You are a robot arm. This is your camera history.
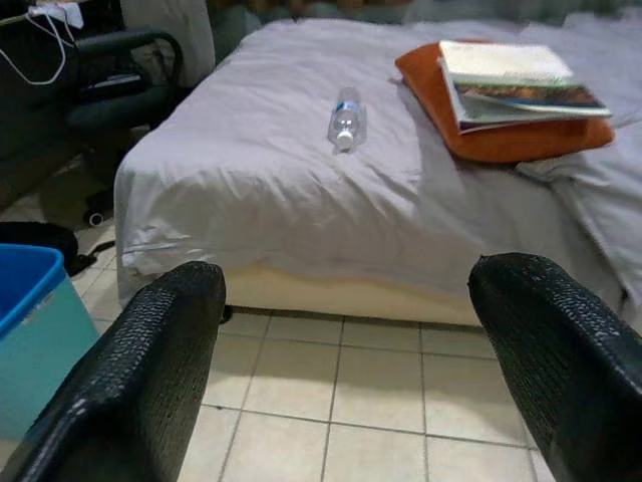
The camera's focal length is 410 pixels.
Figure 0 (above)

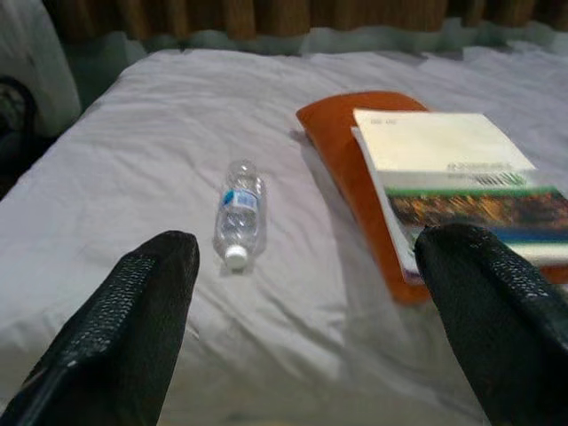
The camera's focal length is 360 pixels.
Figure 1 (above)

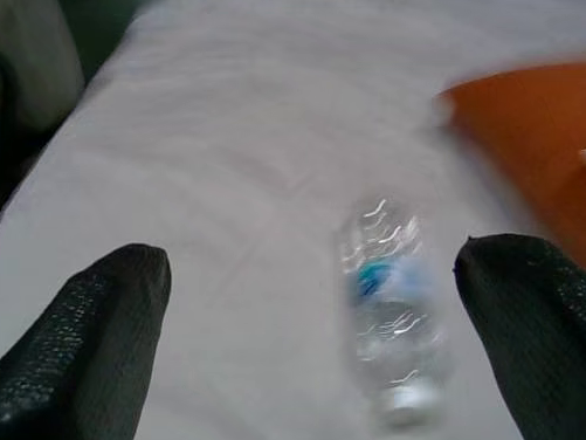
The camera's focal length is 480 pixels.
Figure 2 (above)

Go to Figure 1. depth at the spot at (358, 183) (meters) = 0.477
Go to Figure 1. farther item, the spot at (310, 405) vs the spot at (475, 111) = spot at (475, 111)
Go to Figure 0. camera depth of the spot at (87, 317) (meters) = 0.847
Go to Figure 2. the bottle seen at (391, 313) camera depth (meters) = 0.355
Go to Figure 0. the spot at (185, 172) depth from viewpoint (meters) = 0.712
